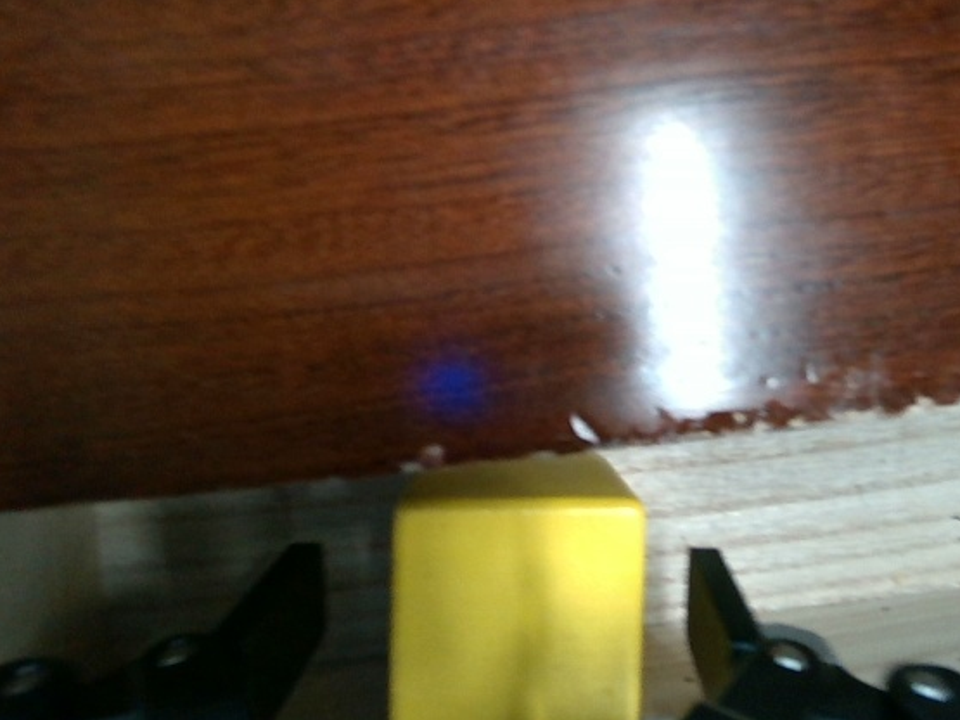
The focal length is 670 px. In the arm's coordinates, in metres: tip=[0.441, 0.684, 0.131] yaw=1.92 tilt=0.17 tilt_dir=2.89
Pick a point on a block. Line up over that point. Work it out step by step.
Block: at (519, 601)
Spot straight below the gripper: (512, 568)
Gap right in the picture ≈ 0.000 m
Gap up in the picture ≈ 0.005 m (measured in the arm's xy plane; from this camera angle, the point appears below the landing spot)
Picture right, in the arm's axes = (cos(yaw), sin(yaw)) = (cos(1.92), sin(1.92)) = (-0.342, 0.940)
Picture up, in the arm's axes = (-sin(yaw), cos(yaw)) = (-0.940, -0.342)
Move = gap right × picture right + gap up × picture up = 0.000 × (-0.342, 0.940) + 0.005 × (-0.940, -0.342) = (-0.005, -0.002) m
Target = tip + move = (0.441, 0.684) + (-0.005, -0.002) = (0.436, 0.682) m
Length of the move = √((-0.005)² + (-0.002)²) = 0.005 m
Lined up already (within 0.02 m)? 0.005 < 0.02, so yes
